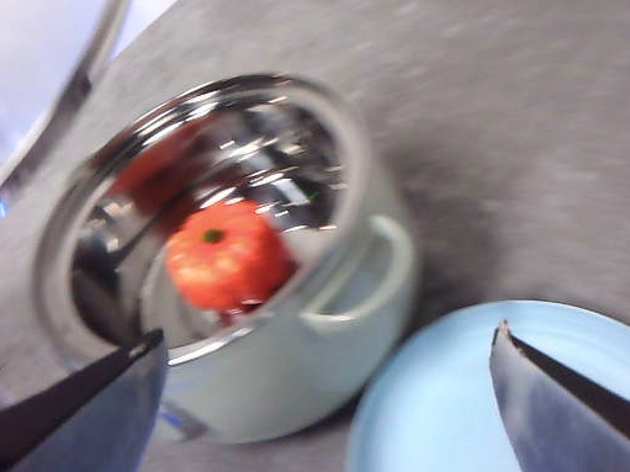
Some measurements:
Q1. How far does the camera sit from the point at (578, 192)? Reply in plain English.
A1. From where the picture was taken, the point at (578, 192) is about 40.4 centimetres away.

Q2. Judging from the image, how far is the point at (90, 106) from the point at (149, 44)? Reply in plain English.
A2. The point at (90, 106) and the point at (149, 44) sit about 13.2 centimetres from each other.

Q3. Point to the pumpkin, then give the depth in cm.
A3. (226, 254), 35.9 centimetres

